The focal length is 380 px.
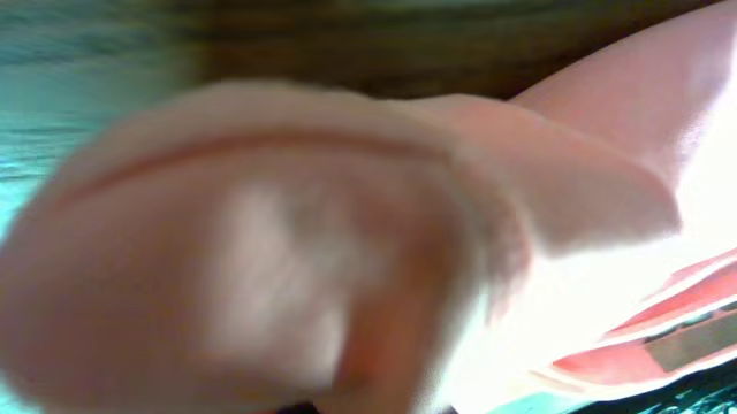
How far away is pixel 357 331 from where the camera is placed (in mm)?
76

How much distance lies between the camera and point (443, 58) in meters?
0.067

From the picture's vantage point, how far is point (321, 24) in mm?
56

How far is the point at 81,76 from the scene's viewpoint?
1.92 inches

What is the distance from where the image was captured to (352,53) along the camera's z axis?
0.060 metres

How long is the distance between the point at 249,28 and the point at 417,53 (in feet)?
0.092

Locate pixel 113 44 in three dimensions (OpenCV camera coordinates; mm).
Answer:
(-33, -21, 48)

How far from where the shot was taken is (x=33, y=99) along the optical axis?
4.9cm

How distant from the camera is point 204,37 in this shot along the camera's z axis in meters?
0.051

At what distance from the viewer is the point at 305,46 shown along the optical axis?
0.187ft

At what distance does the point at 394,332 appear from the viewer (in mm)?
76

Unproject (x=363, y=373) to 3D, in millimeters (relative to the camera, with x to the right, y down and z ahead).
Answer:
(-1, 33, 75)

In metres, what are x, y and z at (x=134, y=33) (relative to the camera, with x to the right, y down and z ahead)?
(-0.030, -0.023, 0.048)
